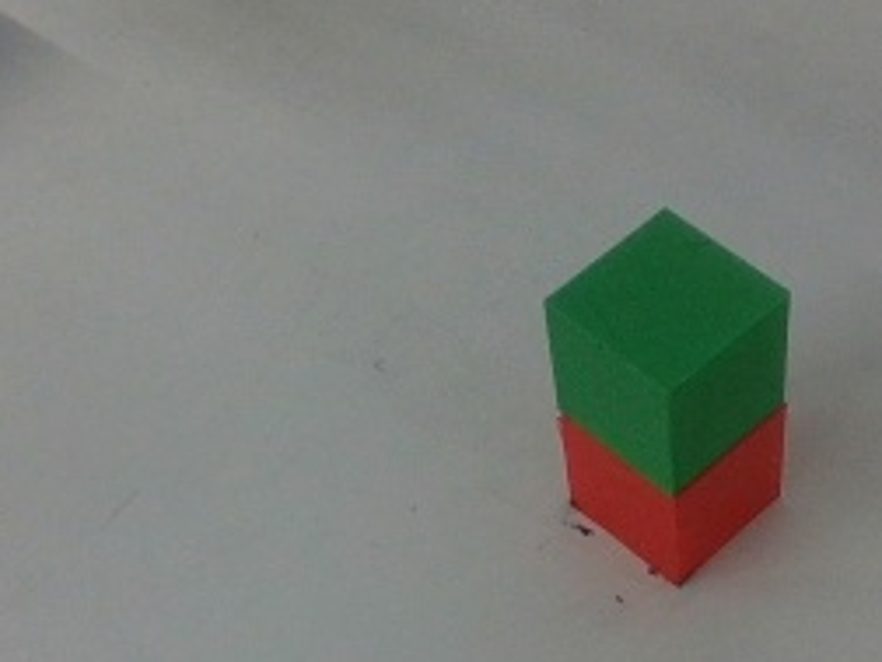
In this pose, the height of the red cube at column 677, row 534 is 4.5 cm.
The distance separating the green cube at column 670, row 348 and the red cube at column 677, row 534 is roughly 7.2 cm.
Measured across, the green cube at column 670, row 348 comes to 7.1 cm.
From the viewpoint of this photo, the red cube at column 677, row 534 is 48.0 cm away.
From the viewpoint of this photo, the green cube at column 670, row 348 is 43.0 cm away.
